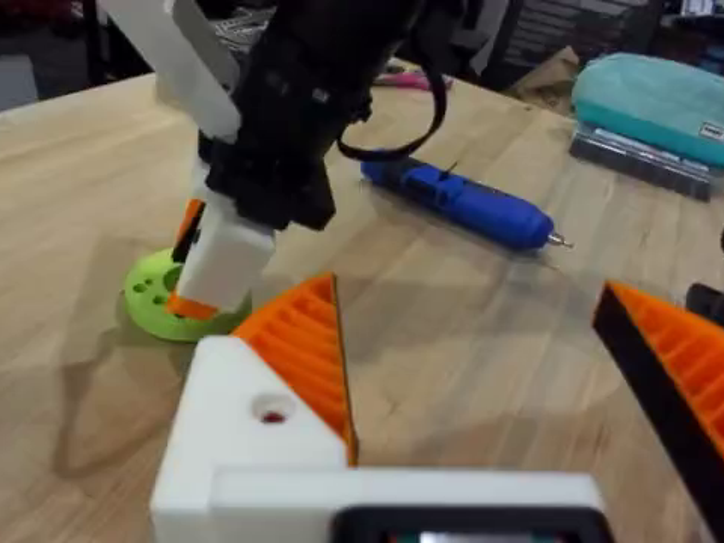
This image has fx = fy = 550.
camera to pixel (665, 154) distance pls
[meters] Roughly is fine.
Roughly 0.74 meters
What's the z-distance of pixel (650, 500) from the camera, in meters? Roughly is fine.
Roughly 0.34 meters
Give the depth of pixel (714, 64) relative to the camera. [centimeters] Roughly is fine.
Roughly 173 centimeters
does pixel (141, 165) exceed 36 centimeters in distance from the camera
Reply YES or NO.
YES
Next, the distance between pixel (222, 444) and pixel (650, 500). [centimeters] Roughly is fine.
Roughly 31 centimeters
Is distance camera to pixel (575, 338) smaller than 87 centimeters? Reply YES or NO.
YES
